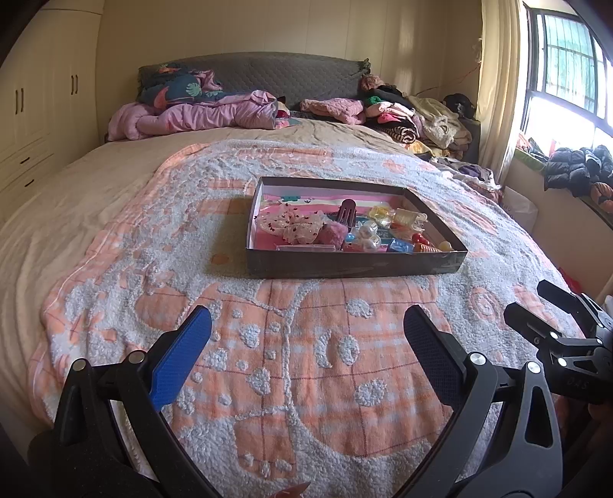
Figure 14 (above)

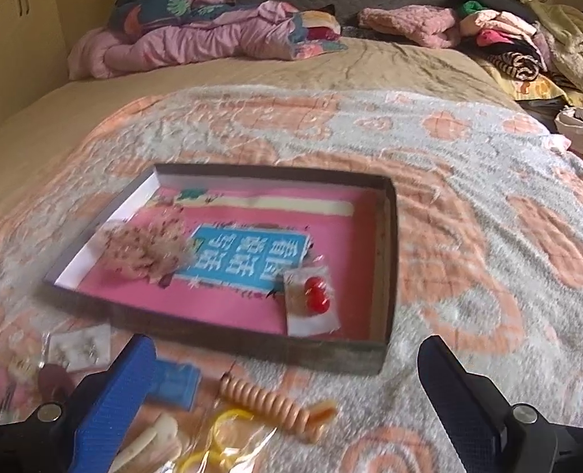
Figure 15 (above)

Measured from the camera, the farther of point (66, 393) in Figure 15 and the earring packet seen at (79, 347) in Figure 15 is the earring packet seen at (79, 347) in Figure 15.
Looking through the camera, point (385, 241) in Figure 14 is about 34.6 centimeters away.
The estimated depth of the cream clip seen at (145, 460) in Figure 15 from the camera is 17.2 centimeters.
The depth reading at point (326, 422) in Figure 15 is 20.4 centimeters.
